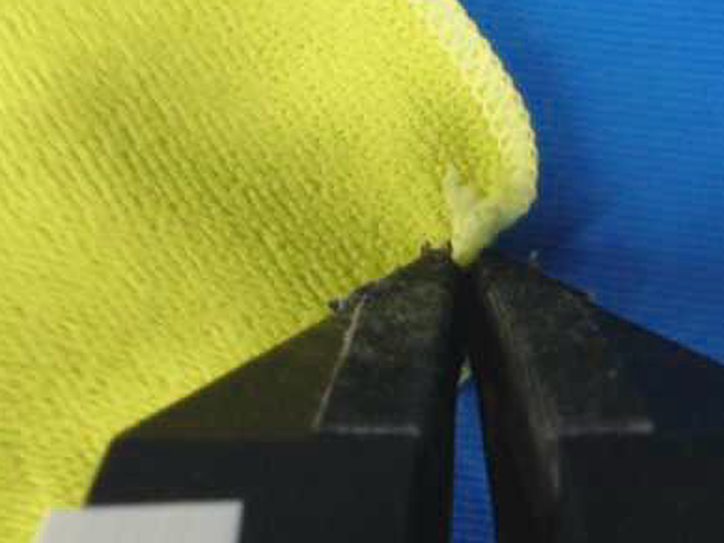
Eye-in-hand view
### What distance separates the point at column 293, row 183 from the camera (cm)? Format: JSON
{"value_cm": 17.3}

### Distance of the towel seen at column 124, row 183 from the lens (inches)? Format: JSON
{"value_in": 6.9}

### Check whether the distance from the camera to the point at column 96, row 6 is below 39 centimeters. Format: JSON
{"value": true}

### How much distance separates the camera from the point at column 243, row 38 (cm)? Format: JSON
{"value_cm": 17.6}

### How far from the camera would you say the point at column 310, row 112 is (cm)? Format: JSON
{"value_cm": 17.4}

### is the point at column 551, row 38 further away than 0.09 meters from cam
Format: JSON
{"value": true}

